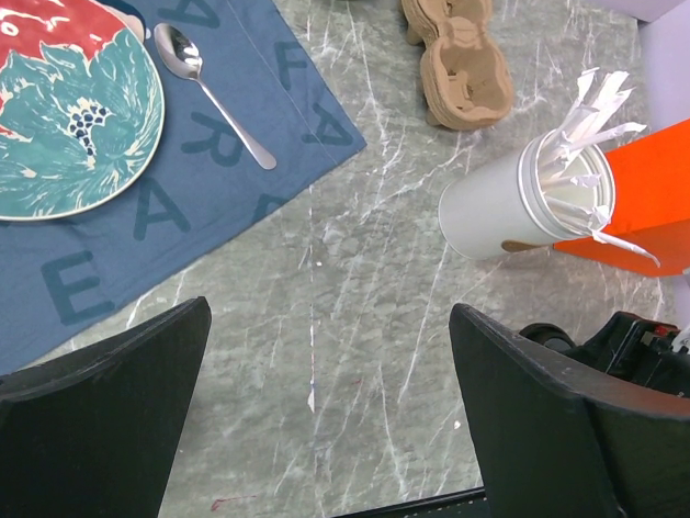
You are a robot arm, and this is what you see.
Q1. Please determine whether pixel (383, 341) is closer to the camera than pixel (524, 126). True or false?
A1. True

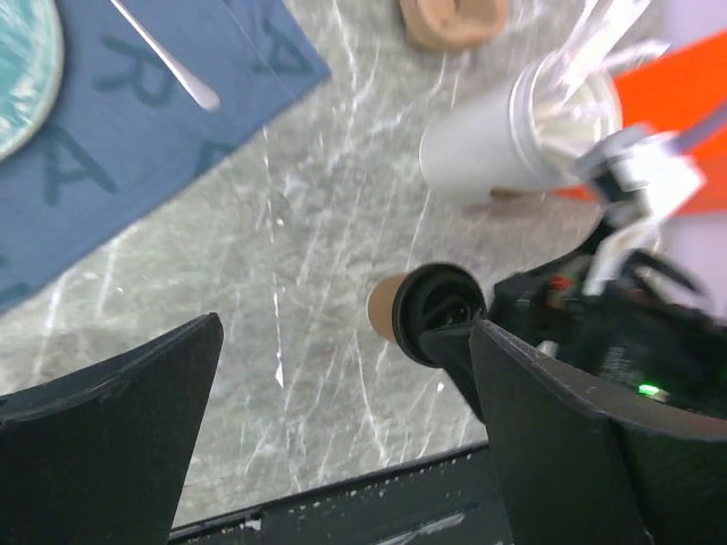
Q2. Please determine whether pixel (386, 183) is closer to the camera than pixel (529, 379). True or false?
A2. False

